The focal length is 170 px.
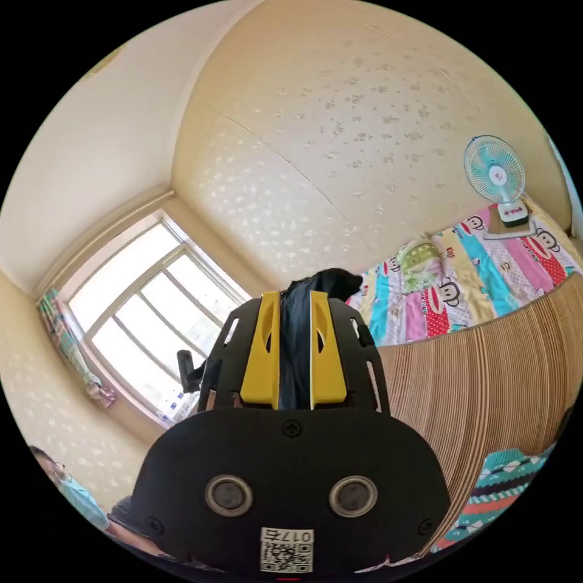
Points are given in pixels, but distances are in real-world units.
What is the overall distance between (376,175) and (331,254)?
777 mm

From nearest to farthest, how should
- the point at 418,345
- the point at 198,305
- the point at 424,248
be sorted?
the point at 418,345
the point at 424,248
the point at 198,305

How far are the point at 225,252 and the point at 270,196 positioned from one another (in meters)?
1.050

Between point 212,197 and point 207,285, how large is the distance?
1.100 m

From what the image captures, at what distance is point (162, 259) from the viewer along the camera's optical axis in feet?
5.965

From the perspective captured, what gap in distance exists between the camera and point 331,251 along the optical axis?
1.481 meters

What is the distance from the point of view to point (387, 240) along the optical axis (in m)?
1.160

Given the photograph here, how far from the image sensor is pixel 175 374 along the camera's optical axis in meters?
1.475

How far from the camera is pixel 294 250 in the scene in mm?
1685

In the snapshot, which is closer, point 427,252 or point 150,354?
point 427,252

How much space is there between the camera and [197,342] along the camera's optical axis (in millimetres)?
1752

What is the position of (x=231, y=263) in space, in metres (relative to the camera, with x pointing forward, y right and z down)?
(2.106, -0.789, -0.448)

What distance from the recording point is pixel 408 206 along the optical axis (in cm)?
91.5

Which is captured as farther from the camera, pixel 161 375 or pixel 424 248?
pixel 161 375

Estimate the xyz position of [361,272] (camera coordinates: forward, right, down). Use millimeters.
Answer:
(1454, 635, -229)

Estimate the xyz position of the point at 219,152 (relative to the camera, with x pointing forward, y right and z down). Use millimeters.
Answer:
(1220, -709, -1423)

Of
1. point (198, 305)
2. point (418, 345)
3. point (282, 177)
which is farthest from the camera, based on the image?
point (198, 305)

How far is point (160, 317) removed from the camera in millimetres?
1621

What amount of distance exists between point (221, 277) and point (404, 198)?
2.158 meters

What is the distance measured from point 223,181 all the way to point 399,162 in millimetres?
1608

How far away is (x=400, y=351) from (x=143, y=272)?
263.0 cm

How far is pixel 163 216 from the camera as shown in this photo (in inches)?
72.61

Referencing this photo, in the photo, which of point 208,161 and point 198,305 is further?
point 198,305
